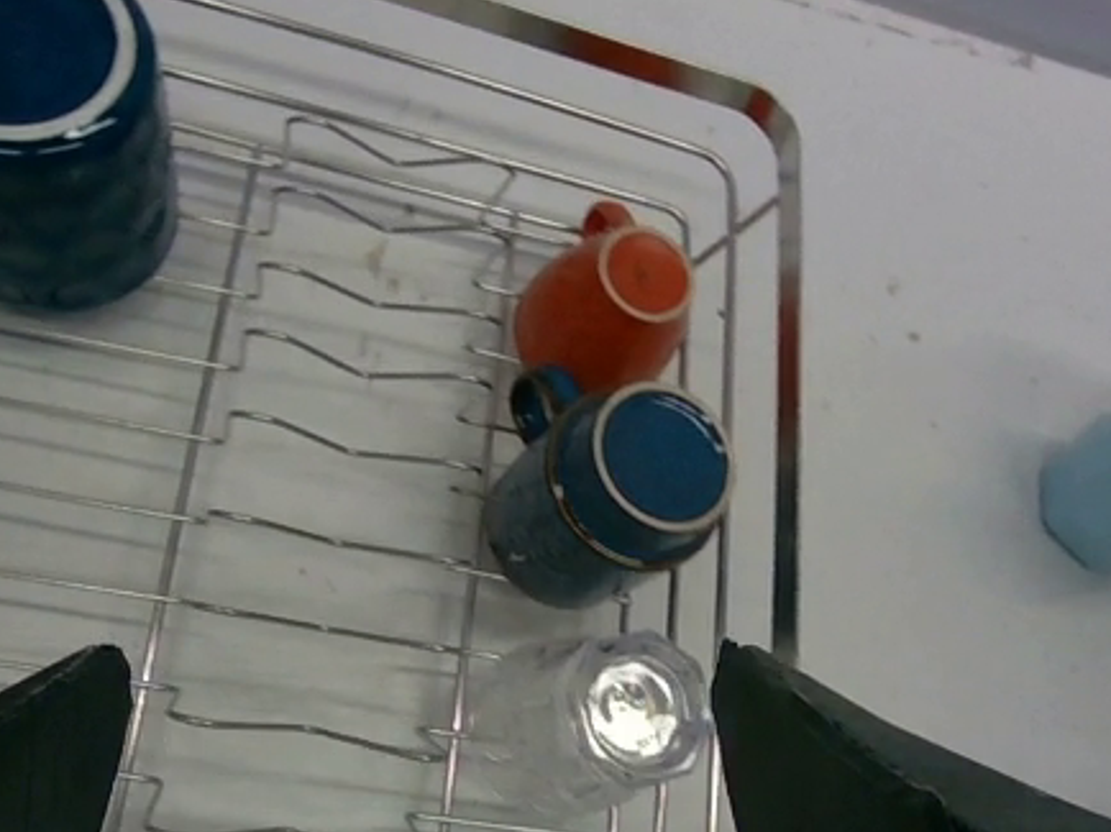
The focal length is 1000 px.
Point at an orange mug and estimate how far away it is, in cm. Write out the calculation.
Position in the image: (600, 313)
Endpoints: (547, 267), (673, 356)
Size in the image = √((673 - 547)² + (356 - 267)²) = 154 px
True size ≈ 5.8 cm
Distance from the camera = focal length · true size / size in the image = 1000 · 5.8 / 154 = 37.7 cm
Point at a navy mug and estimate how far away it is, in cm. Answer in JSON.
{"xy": [8, 65], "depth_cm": 28.7}
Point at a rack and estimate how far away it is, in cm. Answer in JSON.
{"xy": [226, 474], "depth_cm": 38.3}
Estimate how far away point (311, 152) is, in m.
0.43
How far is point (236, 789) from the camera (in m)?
0.35
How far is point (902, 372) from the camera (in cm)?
48.1
